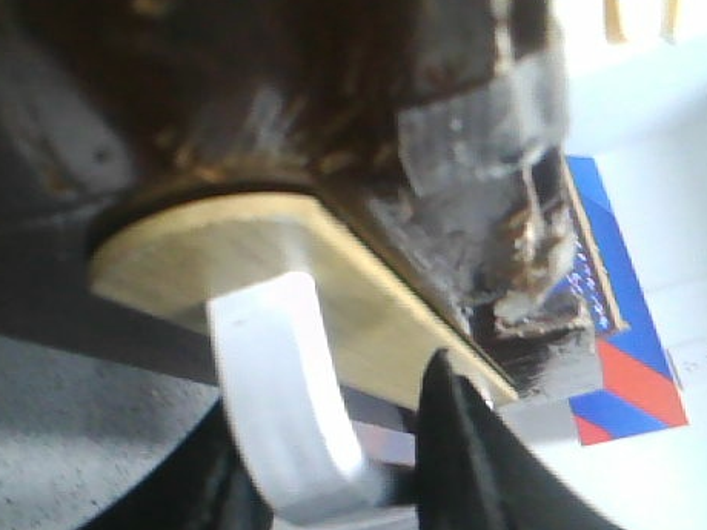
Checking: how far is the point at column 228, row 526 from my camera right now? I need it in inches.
Close to 3.4 in.
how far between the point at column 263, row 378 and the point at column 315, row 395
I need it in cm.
The distance is about 0.6 cm.
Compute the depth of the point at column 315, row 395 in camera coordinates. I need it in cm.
The point at column 315, row 395 sits about 8.7 cm away.
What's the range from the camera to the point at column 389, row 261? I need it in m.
Close to 0.108 m.
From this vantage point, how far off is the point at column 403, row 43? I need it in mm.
Somewhere near 68 mm.
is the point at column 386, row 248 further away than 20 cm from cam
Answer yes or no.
No
